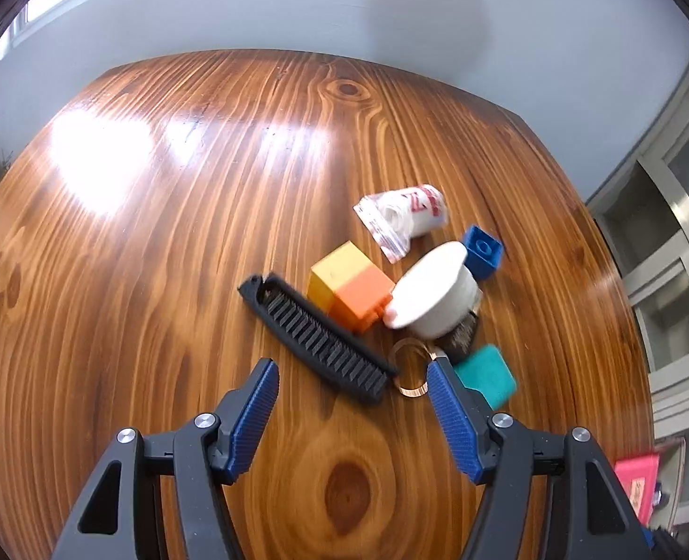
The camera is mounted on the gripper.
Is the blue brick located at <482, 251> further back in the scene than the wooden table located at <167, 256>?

yep

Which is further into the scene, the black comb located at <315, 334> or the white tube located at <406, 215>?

the white tube

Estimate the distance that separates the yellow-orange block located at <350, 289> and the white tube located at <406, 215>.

2.9in

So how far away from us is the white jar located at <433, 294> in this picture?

5.6in

